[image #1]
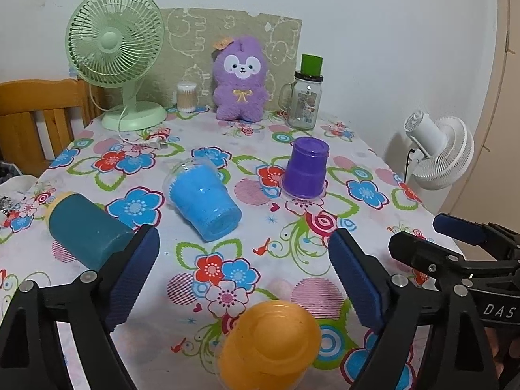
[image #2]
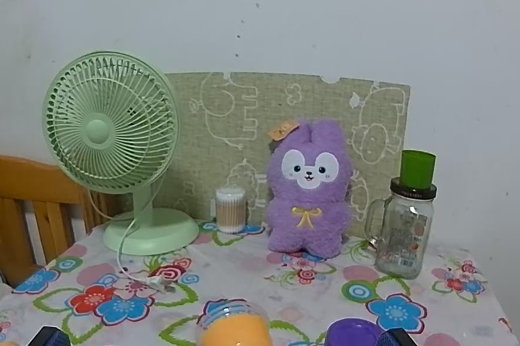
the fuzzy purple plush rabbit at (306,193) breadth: 129 mm
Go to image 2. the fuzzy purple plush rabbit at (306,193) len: 224 mm
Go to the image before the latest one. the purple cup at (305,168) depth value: 336 mm
